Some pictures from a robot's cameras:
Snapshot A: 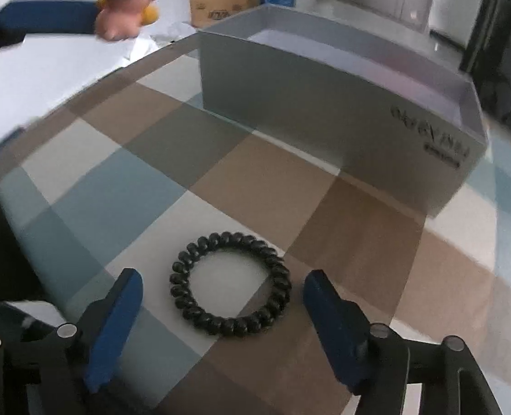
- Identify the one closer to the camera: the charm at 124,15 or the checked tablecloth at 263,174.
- The charm.
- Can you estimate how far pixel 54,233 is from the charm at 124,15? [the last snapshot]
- 12.0 centimetres.
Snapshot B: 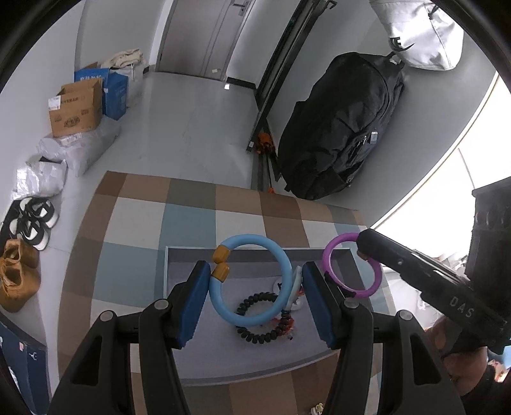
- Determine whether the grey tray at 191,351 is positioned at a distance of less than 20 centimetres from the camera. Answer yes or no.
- Yes.
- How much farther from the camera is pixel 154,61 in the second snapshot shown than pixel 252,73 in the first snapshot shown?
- 134.5 centimetres.
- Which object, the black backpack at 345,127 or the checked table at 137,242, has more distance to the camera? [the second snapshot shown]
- The black backpack.
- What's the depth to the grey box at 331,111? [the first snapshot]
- 14.5 centimetres.
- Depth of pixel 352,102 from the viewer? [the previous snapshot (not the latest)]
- 13.4 centimetres.
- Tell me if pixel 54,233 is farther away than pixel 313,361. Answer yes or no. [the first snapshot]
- Yes.
